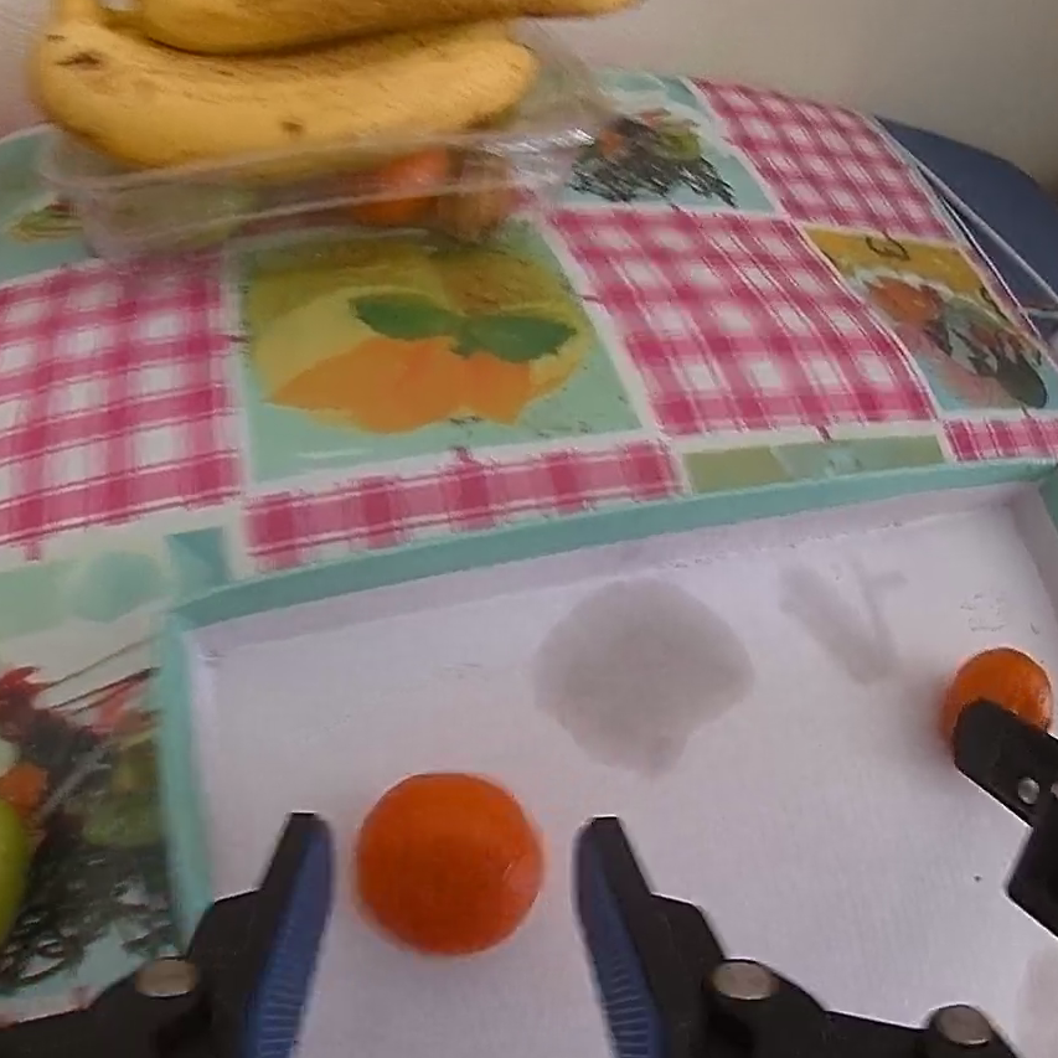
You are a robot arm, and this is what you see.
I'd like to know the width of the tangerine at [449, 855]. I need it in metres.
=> Width-wise, the tangerine at [449, 855] comes in at 0.036 metres.
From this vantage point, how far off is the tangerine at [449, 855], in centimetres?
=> The tangerine at [449, 855] has a depth from the camera of 14.0 centimetres.
